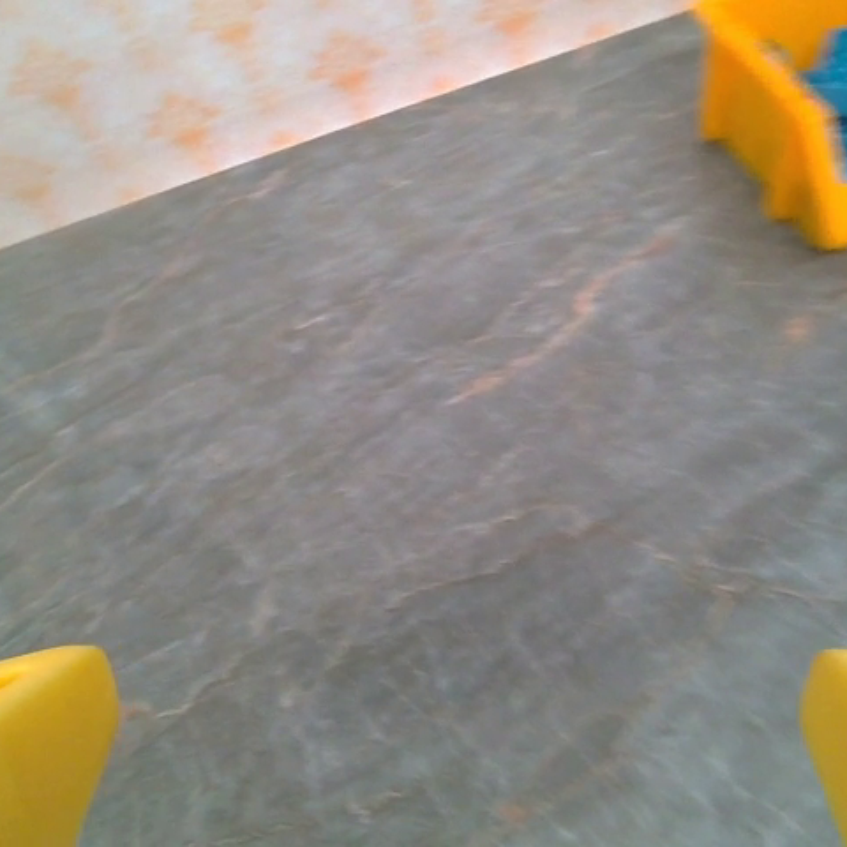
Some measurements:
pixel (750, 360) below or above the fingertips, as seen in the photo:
Above.
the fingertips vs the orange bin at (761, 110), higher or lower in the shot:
Lower.
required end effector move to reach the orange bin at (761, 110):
Right: 17 cm, up: 6 cm, forward: 36 cm.
